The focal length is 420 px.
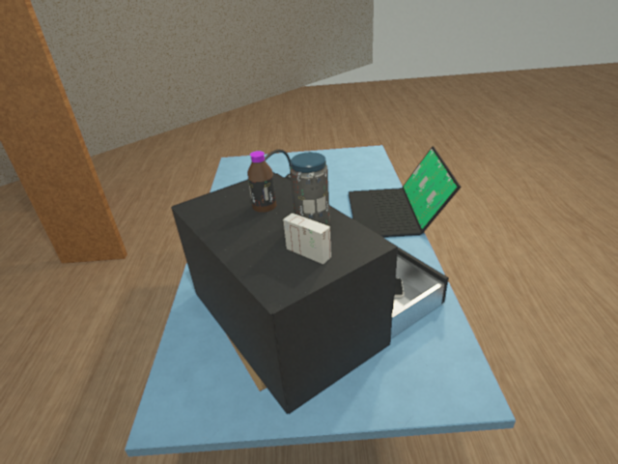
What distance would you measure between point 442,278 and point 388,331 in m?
0.20

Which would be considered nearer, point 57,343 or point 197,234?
point 197,234

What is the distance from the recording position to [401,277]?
113.9 centimetres

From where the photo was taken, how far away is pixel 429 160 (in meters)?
1.45

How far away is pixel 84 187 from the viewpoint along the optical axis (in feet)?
6.96

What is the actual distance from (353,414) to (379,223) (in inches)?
26.76

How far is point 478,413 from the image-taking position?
813mm

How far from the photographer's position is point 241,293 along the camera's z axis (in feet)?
2.54

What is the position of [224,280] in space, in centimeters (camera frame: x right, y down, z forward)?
(-17.1, 9.9, 84.4)

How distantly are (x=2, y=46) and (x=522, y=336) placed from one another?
2494mm

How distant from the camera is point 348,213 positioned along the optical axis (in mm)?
1459

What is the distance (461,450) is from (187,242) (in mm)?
1115

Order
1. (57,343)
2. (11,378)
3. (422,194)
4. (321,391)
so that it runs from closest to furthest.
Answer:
(321,391)
(422,194)
(11,378)
(57,343)

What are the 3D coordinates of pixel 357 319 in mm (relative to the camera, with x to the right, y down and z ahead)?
(98, 176, 837)

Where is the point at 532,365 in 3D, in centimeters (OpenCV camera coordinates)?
(86.9, 52.0, 161.9)

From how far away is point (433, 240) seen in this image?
2343 millimetres

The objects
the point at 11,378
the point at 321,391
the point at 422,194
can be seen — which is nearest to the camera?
the point at 321,391

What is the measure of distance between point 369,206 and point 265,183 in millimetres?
632

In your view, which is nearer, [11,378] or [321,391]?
[321,391]

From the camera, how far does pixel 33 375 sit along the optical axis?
1.74 meters

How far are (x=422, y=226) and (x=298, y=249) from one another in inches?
25.13

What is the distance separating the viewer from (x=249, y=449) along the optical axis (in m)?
1.42
